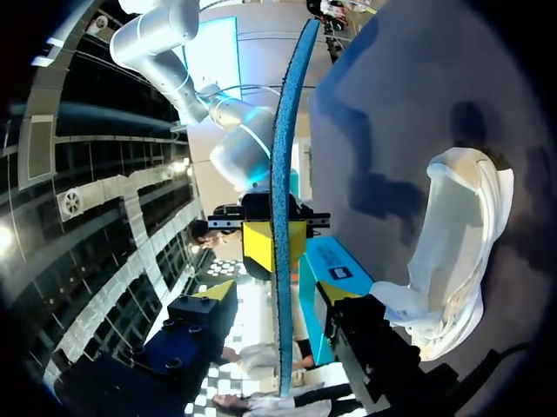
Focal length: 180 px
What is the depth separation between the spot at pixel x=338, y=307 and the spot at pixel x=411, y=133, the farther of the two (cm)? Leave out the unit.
15.7

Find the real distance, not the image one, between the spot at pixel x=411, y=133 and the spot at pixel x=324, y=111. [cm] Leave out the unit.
48.9

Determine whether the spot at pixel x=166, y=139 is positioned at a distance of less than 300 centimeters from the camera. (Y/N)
N

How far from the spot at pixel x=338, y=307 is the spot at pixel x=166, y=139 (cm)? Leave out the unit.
696.8

